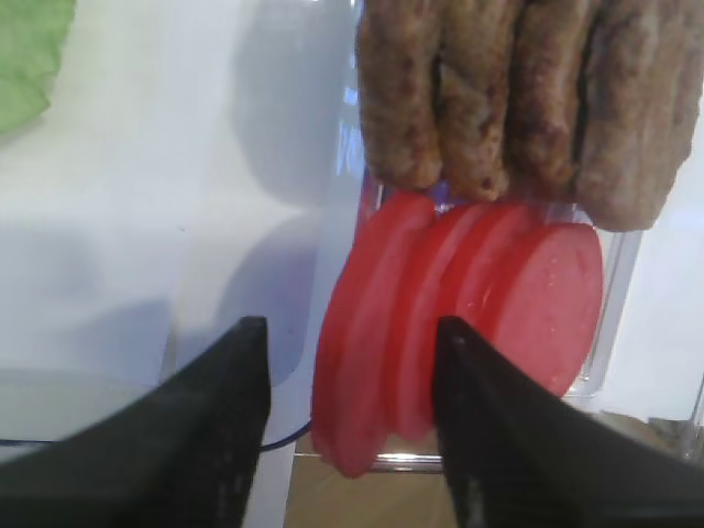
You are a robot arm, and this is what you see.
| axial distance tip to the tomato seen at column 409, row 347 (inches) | 0.9 |
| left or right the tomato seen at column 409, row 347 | right |
